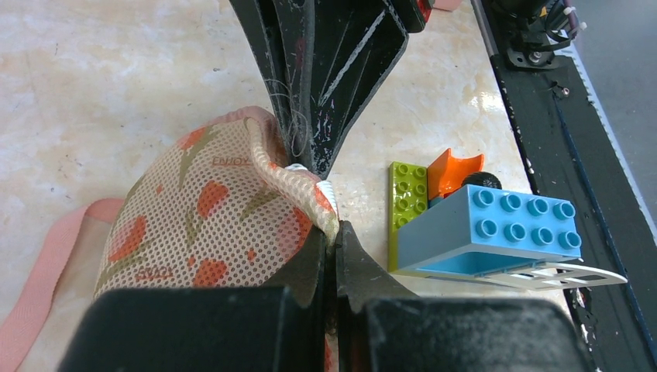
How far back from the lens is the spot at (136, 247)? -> Estimated at 18.2 cm.
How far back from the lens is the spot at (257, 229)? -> Estimated at 16.6 cm.
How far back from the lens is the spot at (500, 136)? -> Estimated at 35.1 cm.
